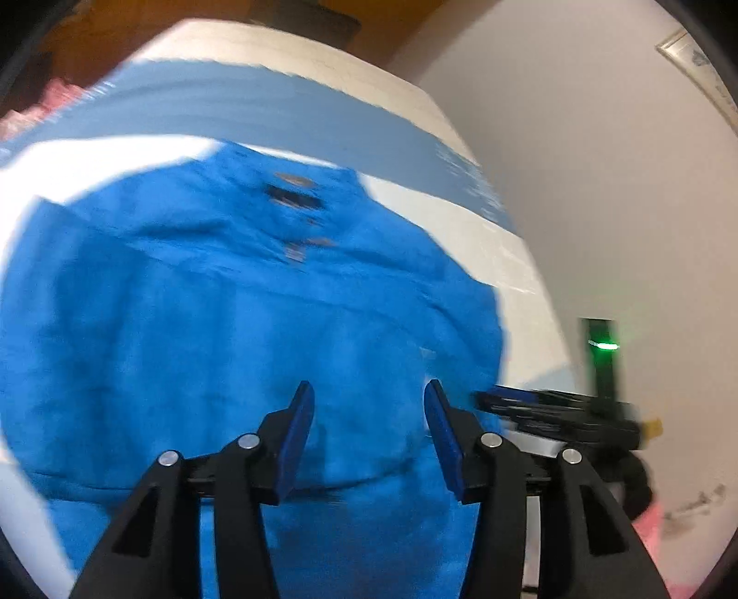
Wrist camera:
Judging by depth only, is the surface at 380,114 nearer to the viewer than the surface at 304,294? True or false? Answer: false
Judging by depth only, is the surface at 194,263 nearer to the viewer than the surface at 264,81? True or false? Answer: true
Judging by depth only, is the surface at 519,235 nearer to the viewer than the surface at 347,152? True or false? Answer: false
Can you tell how far the surface at 312,249 is from the camera? No need to be exact. Answer: 245 mm from the camera.
